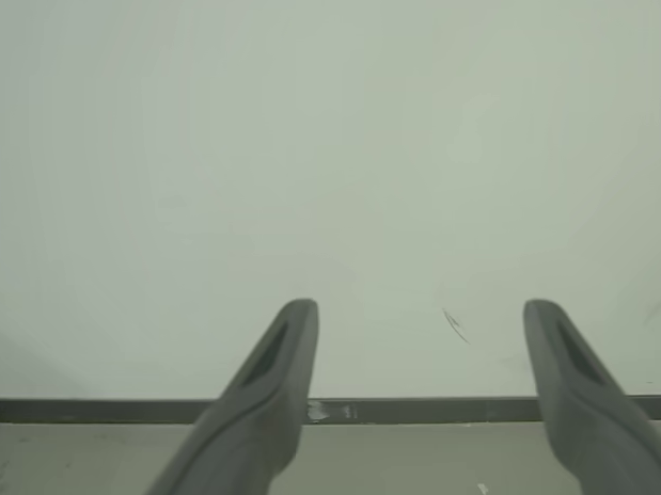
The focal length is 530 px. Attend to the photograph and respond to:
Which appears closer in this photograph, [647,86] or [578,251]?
[647,86]

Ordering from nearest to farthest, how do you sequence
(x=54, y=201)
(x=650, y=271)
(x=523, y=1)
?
(x=523, y=1)
(x=650, y=271)
(x=54, y=201)

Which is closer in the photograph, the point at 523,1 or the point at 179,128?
the point at 523,1

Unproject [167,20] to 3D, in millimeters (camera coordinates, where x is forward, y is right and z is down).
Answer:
(554, -160, -226)

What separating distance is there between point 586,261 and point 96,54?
0.58m

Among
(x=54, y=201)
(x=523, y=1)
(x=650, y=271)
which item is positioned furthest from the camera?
(x=54, y=201)

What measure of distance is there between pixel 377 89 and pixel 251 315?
1.113 feet

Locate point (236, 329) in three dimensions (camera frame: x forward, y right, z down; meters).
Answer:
(0.729, -0.121, 0.109)

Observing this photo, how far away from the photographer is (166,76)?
1.909ft

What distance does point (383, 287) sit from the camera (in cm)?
65.7

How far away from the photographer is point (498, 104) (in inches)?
20.55

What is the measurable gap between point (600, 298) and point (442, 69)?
1.119ft

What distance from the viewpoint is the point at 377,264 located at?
0.64 m

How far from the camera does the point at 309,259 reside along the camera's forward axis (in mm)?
658

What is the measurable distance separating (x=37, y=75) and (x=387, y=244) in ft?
1.36

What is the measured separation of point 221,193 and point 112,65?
170 mm

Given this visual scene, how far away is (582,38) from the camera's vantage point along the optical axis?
473 mm

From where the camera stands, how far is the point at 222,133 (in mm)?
601

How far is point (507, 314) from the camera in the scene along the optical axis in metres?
0.64

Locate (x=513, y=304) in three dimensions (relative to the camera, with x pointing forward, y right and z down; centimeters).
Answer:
(63.4, 22.8, 7.4)

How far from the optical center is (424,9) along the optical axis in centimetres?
49.5

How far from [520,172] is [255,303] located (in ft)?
1.22
